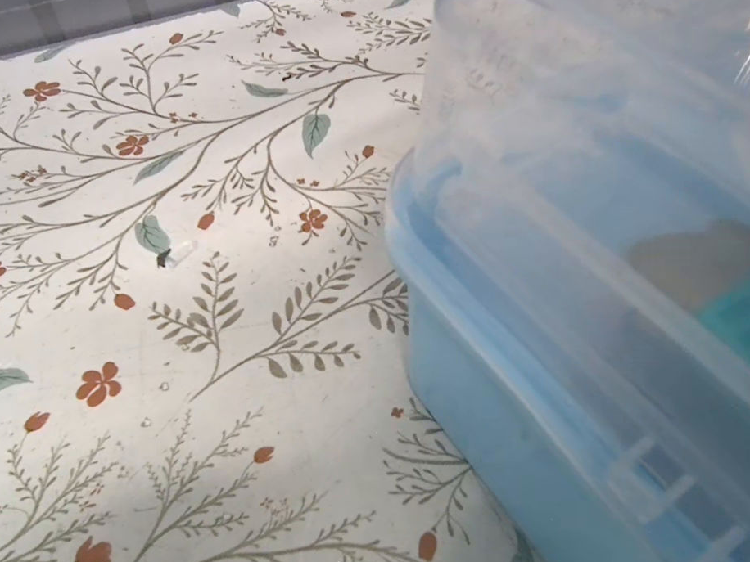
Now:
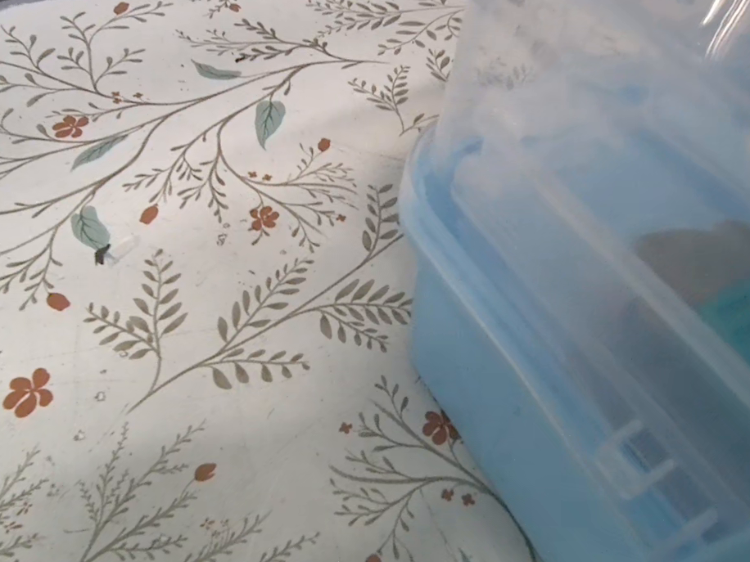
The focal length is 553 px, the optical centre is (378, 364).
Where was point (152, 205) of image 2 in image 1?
[208, 213]
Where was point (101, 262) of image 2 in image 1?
[162, 265]
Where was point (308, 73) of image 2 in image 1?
[351, 87]
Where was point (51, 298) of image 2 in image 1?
[118, 299]
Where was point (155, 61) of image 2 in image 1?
[208, 84]
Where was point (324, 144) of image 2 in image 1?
[368, 151]
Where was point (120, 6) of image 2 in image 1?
[175, 37]
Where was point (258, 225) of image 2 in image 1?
[307, 227]
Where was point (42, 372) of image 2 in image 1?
[111, 365]
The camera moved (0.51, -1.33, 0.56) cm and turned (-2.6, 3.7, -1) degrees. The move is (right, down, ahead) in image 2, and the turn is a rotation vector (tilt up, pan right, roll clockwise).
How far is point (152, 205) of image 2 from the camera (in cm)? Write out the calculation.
In image 1: (208, 213)
Lens distortion: small, but non-square pixels can throw off triangulation
Depth by eye ~ 23.5 cm
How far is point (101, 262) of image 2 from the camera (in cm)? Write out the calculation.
In image 1: (162, 265)
Lens distortion: small
With the camera's turn undone = (162, 265) rotated by (2.6, -3.7, 1) degrees = (119, 231)
Disparity in y = 231 - 262 = -31 px
Pixels from centre = 231 - 364 = -133 px
Depth = (focal length * move down - pixels from centre * move ahead) / disparity = (553 * (-1.33) - (-133) * 0.56) / (-31) = (-735.49 - (-74.48)) / (-31) = -661.01 / (-31) = 21.3 cm
